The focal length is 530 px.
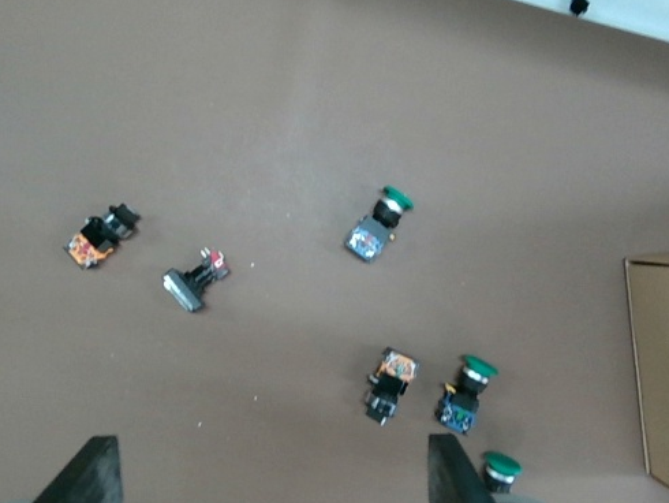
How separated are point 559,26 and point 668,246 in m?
0.271

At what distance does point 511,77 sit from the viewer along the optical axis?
0.589 meters

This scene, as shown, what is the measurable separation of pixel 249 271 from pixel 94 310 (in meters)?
0.174

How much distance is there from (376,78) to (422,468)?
43.0 centimetres

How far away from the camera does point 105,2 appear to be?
1.839 feet

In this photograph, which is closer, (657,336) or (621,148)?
(657,336)

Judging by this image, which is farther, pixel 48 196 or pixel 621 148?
pixel 621 148

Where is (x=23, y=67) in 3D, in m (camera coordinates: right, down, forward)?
(-0.337, -0.199, 0.555)

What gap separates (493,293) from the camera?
1.930ft

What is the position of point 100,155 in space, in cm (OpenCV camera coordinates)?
(-25.4, -10.4, 56.1)

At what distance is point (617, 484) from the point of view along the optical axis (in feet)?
1.960

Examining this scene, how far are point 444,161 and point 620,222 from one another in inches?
8.16

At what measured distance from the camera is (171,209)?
0.566 meters

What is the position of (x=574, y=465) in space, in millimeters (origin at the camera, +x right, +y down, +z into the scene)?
(267, 239, 594)

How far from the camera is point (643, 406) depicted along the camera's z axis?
59.2 cm

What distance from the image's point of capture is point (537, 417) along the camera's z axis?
0.592 metres

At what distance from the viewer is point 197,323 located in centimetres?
56.8

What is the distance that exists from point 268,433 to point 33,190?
369mm

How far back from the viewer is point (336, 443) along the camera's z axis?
1.896 ft

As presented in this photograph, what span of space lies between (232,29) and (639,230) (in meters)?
0.498
